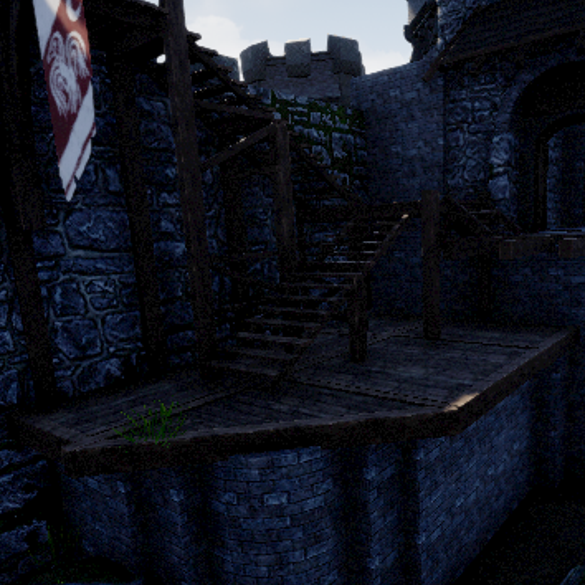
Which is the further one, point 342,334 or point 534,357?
point 342,334

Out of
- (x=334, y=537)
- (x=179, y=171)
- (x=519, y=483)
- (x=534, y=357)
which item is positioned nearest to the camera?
(x=334, y=537)

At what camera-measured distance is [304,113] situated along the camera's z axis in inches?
553

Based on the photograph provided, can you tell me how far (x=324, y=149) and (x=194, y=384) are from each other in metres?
7.79

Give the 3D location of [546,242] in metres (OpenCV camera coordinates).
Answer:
(6.02, -1.16, 12.19)

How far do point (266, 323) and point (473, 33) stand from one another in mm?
9138

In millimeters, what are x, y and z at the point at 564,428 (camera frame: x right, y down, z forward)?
(6961, 3506, 12726)

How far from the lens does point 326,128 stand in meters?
14.7

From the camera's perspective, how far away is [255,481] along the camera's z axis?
7.18 m

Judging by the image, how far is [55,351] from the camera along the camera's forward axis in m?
9.46

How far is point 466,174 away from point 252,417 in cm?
962

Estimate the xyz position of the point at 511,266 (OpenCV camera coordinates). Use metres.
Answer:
(5.74, -0.63, 13.48)

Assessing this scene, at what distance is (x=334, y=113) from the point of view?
14.9 m

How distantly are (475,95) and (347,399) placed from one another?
31.1 ft

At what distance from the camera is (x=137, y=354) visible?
34.8 ft

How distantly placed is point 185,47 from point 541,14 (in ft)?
27.2

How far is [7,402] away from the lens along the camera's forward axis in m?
8.93

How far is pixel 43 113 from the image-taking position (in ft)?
30.7

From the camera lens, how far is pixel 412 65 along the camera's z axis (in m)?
14.8

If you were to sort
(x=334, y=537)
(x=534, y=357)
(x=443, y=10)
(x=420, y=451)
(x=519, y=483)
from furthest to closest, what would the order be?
(x=443, y=10) → (x=519, y=483) → (x=534, y=357) → (x=420, y=451) → (x=334, y=537)

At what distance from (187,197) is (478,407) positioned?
19.3 ft

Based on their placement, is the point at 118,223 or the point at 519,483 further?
the point at 519,483

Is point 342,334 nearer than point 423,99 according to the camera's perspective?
Yes
